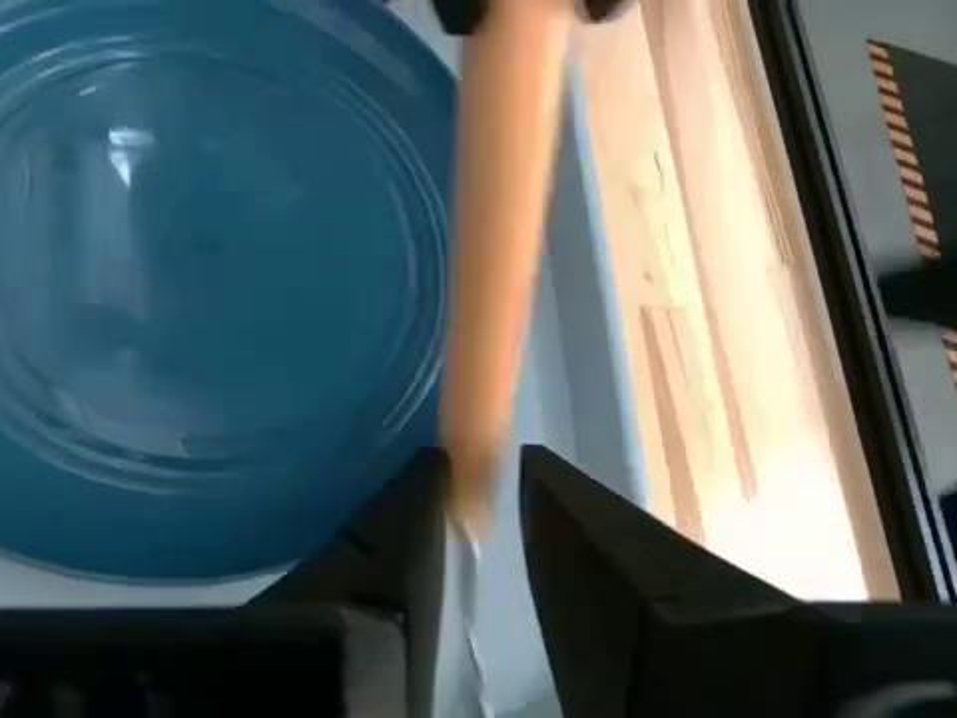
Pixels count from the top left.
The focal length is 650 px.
fingertips to the plate located at (118, 280) along approach axis (millimetres): 127
the plate located at (118, 280) left-right relation to gripper: left
